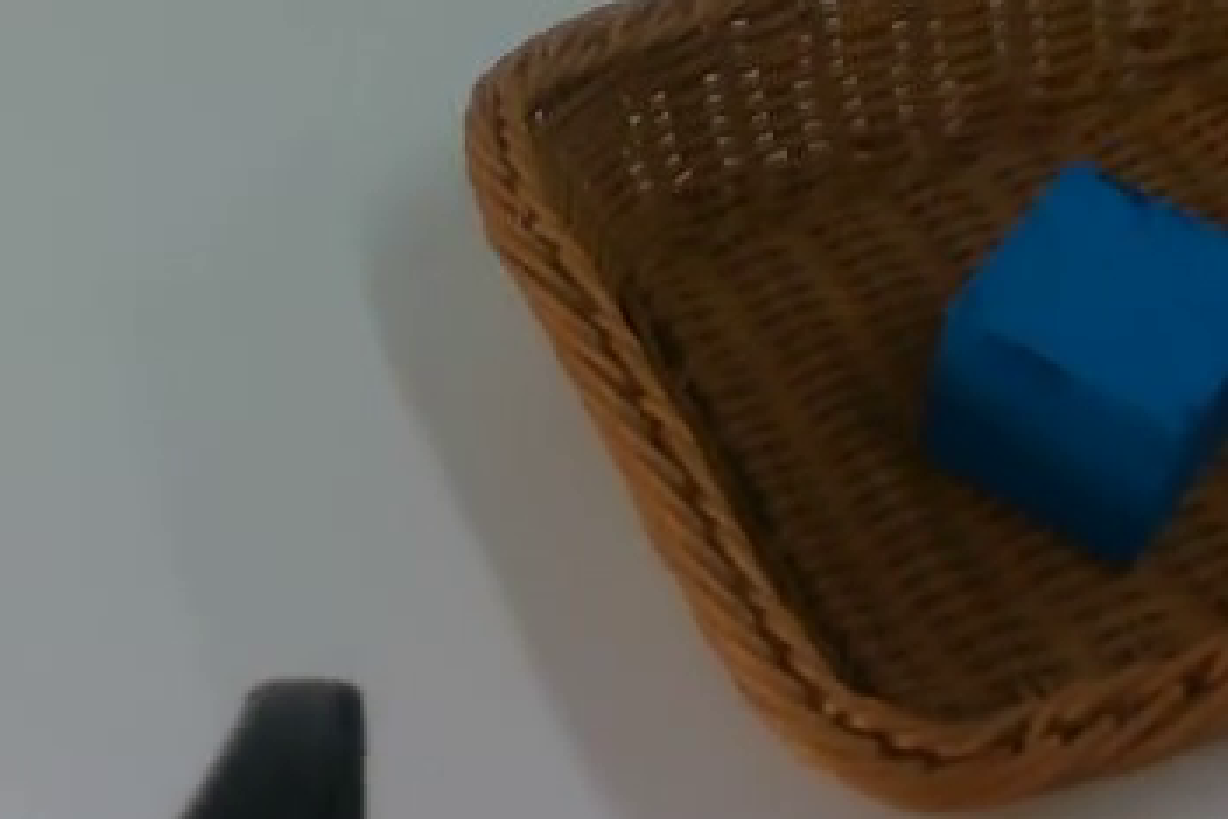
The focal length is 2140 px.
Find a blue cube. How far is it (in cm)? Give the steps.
Position in the image: (1107, 337)
Endpoints: (1012, 507), (1180, 212)
Apparent span = sqrt((1180 - 1012)^2 + (507 - 212)^2) = 339 px
True span ≈ 6.8 cm
Distance from the camera = focal length * true span / apparent span = 2140 * 6.8 / 339 = 42.9 cm
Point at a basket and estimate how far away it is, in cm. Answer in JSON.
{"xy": [750, 169], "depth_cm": 49.7}
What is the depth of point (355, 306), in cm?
50.6
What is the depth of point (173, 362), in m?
0.499
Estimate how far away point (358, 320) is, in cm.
50.4
